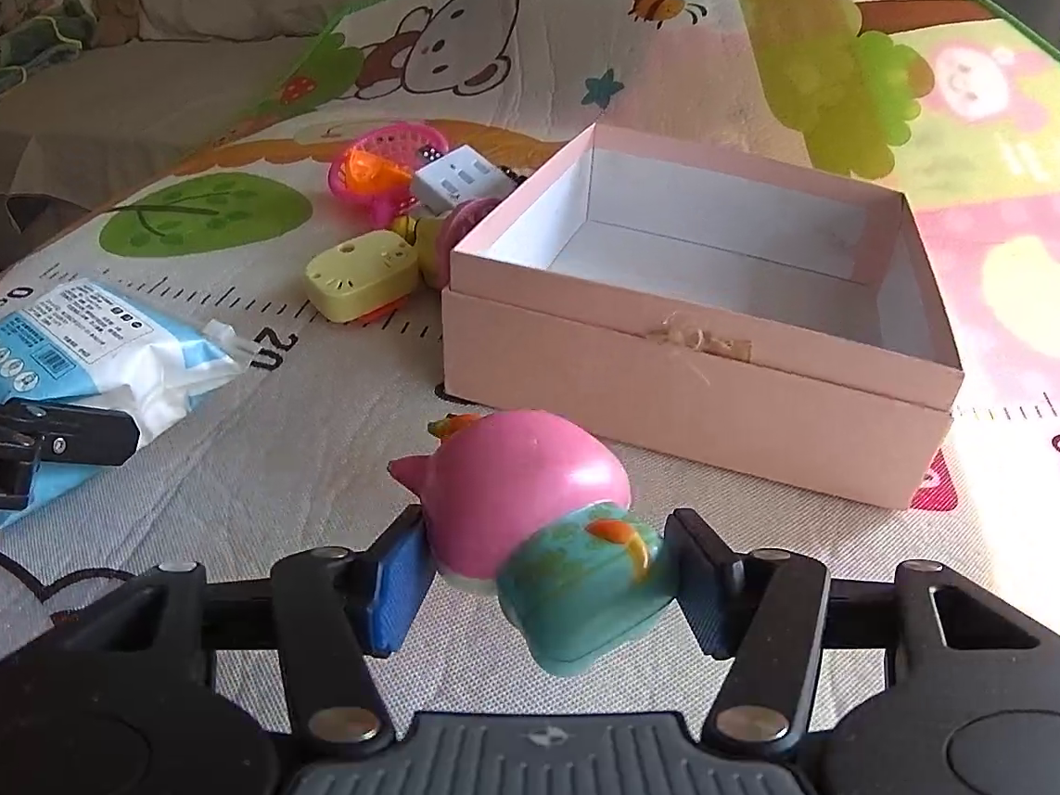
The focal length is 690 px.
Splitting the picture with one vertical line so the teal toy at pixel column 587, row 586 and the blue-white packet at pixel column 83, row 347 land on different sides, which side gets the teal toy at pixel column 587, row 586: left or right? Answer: right
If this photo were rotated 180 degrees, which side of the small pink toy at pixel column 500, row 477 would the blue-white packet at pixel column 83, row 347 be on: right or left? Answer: right
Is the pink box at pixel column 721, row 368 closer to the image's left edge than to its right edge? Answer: no
